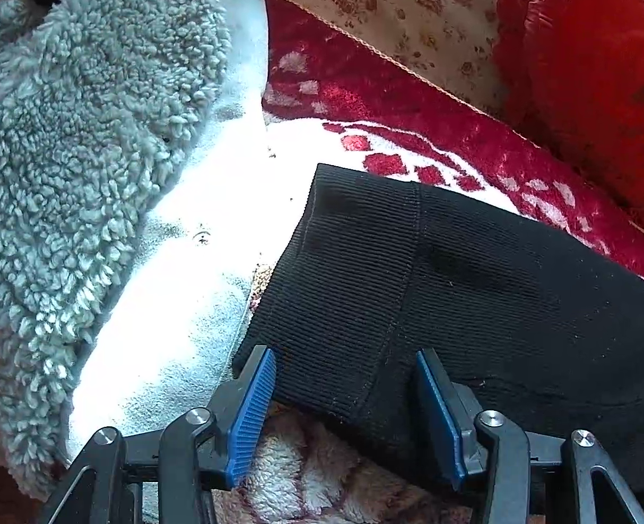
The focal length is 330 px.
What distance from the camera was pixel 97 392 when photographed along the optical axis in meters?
0.113

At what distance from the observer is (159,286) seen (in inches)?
5.48

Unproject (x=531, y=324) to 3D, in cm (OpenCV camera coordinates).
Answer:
(9.3, 2.7, 12.3)

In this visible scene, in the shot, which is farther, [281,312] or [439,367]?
[281,312]

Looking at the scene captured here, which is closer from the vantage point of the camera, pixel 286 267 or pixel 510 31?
pixel 286 267

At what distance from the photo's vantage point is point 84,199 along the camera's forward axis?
0.399ft

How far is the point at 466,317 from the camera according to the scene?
0.126 meters

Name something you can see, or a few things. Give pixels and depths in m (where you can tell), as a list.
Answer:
- grey fleece garment [55,143]
- black pants [453,297]: 0.131 m

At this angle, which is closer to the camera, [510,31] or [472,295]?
[472,295]

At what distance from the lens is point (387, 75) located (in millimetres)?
271

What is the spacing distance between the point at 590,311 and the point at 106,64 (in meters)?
0.293

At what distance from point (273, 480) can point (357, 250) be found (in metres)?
0.106

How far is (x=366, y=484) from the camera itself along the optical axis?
112 millimetres

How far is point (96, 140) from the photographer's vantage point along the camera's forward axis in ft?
0.421

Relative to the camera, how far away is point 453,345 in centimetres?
11.9

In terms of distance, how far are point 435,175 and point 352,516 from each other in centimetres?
20.6

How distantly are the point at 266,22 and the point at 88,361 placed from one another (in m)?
0.278

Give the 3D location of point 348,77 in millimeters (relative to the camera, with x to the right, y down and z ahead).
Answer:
(22, -168, 265)
